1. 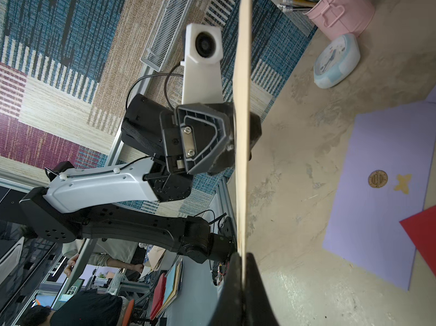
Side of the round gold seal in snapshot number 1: right.
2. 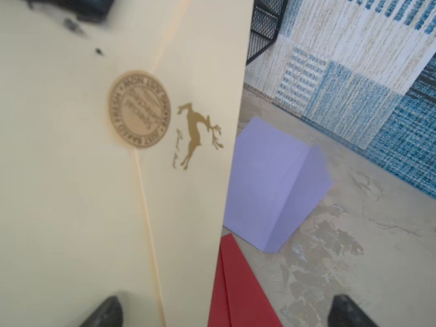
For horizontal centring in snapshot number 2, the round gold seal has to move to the right.
